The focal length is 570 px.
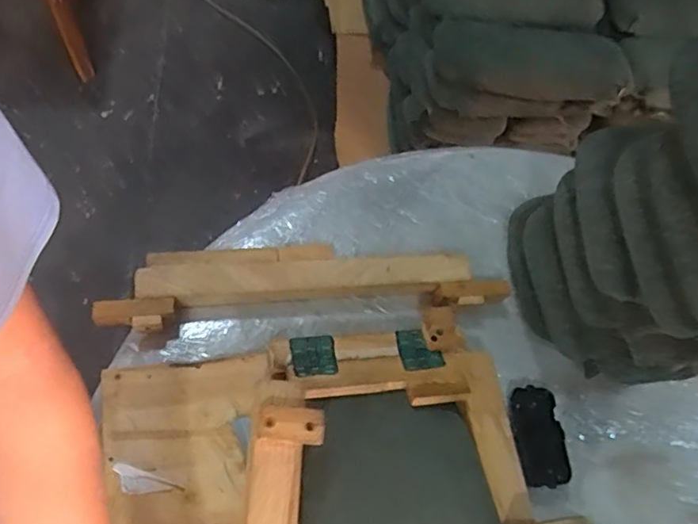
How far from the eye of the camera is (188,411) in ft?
1.983

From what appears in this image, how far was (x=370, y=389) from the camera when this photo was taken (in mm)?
609

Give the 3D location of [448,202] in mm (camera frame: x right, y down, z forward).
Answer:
(135, -82, 820)

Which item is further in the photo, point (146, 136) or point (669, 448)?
point (146, 136)

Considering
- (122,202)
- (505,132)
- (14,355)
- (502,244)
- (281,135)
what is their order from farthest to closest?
(281,135)
(122,202)
(505,132)
(502,244)
(14,355)

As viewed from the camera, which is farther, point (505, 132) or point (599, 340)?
point (505, 132)

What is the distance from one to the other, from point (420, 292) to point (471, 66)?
2.689ft

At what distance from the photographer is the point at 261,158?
174.8cm

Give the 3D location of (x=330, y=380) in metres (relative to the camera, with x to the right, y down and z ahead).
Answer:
(-0.020, 0.125, 0.598)

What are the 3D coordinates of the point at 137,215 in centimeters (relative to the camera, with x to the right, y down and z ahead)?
(-60.9, -13.3, 160.4)

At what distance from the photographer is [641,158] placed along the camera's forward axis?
0.550 meters

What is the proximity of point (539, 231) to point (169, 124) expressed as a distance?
1.361 meters

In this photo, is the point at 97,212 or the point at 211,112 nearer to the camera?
the point at 97,212

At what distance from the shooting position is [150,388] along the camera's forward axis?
0.604 m

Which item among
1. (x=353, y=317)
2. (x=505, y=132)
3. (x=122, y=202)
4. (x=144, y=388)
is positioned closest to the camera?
(x=144, y=388)

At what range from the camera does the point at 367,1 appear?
1.859 metres

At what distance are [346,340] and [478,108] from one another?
0.927 m

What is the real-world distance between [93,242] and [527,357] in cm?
126.2

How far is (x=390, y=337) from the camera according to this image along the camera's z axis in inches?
25.30

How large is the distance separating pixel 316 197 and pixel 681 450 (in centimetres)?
54.4

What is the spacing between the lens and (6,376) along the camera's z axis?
1.105 feet

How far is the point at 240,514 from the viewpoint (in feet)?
1.863

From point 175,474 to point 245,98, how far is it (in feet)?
4.882
